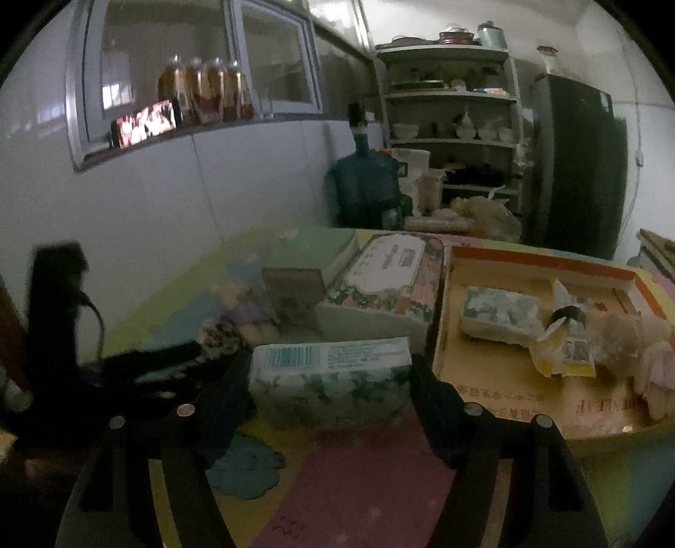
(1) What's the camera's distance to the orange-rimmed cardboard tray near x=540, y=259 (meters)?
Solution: The depth is 0.233 m.
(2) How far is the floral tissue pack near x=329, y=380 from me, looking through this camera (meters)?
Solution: Somewhere near 0.103 m.
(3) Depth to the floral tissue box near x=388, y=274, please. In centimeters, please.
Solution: Somewhere near 20.1 cm.
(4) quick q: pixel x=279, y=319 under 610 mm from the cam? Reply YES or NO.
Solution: YES
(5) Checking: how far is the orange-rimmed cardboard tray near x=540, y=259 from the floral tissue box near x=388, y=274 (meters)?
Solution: approx 0.205 m
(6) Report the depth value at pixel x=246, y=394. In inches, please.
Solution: The depth is 3.9 in.
